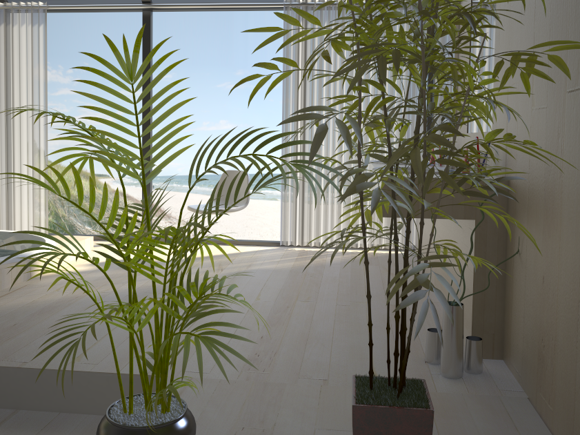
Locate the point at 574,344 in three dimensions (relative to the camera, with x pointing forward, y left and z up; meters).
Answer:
(1.82, -0.83, -0.37)

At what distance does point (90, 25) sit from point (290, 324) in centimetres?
1320

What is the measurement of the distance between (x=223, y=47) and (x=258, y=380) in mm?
13811

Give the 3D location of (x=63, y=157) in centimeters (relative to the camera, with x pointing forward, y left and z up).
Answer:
(185, 69, 18)

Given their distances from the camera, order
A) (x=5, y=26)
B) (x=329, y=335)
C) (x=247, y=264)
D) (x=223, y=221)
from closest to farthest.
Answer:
(x=329, y=335)
(x=247, y=264)
(x=5, y=26)
(x=223, y=221)

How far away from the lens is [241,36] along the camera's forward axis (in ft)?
49.9

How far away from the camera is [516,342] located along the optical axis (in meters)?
2.46

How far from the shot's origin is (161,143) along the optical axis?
151 centimetres

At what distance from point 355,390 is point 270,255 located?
130 inches

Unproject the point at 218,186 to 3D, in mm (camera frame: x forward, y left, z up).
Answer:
(5096, 594, 264)

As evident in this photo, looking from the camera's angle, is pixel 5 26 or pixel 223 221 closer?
pixel 5 26

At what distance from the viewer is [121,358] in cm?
260

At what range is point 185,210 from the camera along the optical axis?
15.6m

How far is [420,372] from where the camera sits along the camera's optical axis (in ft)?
8.24

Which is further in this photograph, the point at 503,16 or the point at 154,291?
the point at 503,16

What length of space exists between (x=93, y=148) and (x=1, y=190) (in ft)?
31.6

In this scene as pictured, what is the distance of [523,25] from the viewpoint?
7.78 ft

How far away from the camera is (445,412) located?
215 centimetres

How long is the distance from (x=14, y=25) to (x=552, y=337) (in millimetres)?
5050

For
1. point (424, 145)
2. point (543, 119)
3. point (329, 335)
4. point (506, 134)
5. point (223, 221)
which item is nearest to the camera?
point (506, 134)

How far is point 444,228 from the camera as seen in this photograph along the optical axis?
11.4 feet

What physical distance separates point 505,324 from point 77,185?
6.34ft

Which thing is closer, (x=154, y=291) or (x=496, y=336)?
(x=154, y=291)
